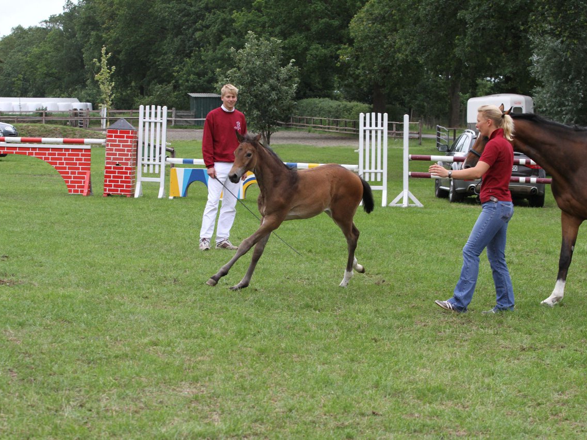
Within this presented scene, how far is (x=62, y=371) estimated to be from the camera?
5.11m

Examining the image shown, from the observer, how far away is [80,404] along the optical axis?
15.0ft

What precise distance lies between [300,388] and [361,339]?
1.38 metres

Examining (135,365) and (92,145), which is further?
(92,145)

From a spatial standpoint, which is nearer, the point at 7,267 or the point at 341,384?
the point at 341,384

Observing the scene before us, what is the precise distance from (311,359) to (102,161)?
2549 centimetres

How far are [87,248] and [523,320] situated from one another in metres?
6.09

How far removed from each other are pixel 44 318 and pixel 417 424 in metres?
3.65

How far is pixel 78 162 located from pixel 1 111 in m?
46.1

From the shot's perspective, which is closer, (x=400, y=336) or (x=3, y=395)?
(x=3, y=395)

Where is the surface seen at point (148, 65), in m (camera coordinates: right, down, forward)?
(-15.23, -16.30, 74.83)

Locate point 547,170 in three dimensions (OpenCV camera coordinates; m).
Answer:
(2.84, -0.56, 7.87)

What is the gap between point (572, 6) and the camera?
21.8m

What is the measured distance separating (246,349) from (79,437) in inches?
74.8

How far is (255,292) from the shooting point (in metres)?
7.89

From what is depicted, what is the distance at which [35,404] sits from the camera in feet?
14.9

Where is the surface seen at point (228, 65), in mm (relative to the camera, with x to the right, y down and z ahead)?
(-5640, -13309, 61199)

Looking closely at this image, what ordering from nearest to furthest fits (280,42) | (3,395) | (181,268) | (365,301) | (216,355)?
(3,395) → (216,355) → (365,301) → (181,268) → (280,42)

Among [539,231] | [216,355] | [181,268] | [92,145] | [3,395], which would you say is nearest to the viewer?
[3,395]

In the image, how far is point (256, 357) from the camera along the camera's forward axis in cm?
562

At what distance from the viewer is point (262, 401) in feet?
15.5

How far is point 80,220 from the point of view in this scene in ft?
41.9

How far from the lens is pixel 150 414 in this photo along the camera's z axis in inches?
174
